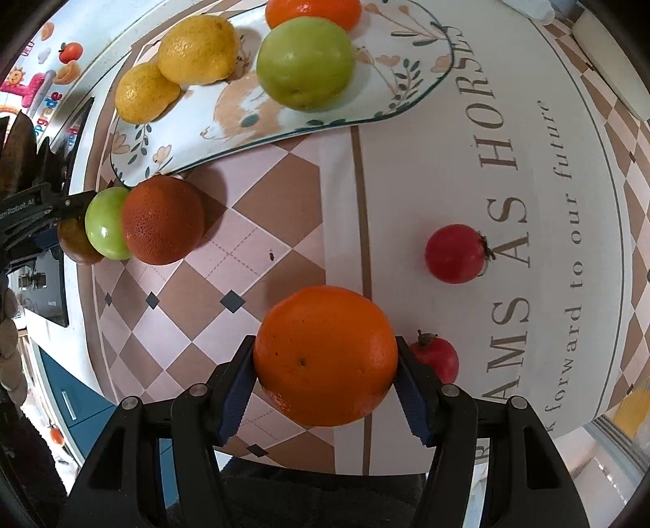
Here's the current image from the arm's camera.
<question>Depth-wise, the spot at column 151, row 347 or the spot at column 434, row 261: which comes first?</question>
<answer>The spot at column 434, row 261</answer>
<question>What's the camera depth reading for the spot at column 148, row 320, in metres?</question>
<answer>0.173 m</answer>
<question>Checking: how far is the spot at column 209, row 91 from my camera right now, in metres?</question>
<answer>0.142 m</answer>
